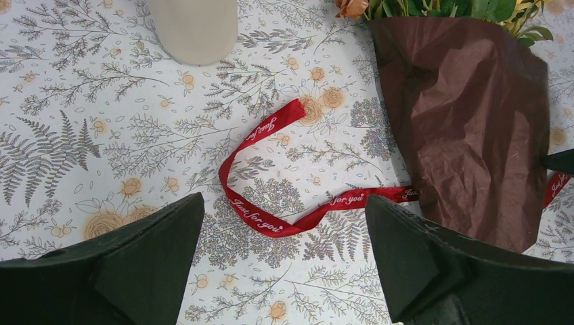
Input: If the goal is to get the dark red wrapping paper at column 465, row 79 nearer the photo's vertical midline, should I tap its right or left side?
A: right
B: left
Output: A
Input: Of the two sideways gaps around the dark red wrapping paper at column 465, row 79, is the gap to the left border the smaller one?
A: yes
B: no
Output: B
